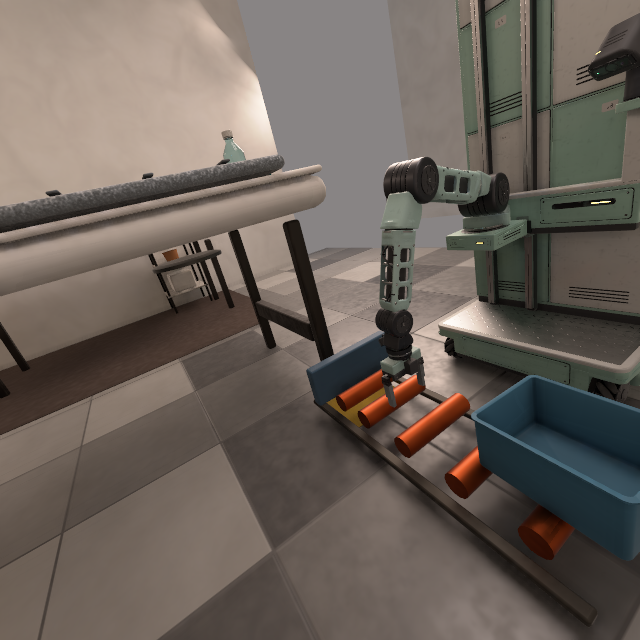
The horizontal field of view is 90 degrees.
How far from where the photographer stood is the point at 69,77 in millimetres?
2766

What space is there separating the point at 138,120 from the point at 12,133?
985mm

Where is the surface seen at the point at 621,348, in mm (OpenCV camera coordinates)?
(815, 77, 860)

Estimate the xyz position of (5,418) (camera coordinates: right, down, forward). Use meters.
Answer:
(-1.812, 0.568, 1.834)

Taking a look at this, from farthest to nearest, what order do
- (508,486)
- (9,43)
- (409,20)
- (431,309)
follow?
1. (409,20)
2. (9,43)
3. (431,309)
4. (508,486)

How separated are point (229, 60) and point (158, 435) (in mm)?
3837

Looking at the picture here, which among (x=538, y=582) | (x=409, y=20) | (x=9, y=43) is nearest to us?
(x=538, y=582)

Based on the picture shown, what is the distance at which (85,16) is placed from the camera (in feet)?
9.008

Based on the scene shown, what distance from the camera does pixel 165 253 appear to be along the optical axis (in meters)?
3.189

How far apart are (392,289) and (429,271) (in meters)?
1.834

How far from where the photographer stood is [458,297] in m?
1.856

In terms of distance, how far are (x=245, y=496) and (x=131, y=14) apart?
412.3 cm

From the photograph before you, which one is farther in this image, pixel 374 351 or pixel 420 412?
pixel 374 351

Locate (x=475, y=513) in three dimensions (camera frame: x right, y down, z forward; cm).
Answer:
(35.0, 43.5, 71.5)

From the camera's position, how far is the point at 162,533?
2.853 ft

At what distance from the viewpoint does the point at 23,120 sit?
8.766ft

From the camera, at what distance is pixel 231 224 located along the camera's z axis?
0.887 metres

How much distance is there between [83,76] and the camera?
2.811 meters

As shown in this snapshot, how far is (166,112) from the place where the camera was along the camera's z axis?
10.408 feet

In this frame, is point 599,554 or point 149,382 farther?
point 149,382

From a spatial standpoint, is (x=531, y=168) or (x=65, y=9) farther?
(x=65, y=9)

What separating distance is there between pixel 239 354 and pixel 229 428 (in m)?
0.690

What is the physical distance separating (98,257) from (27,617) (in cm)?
86.2
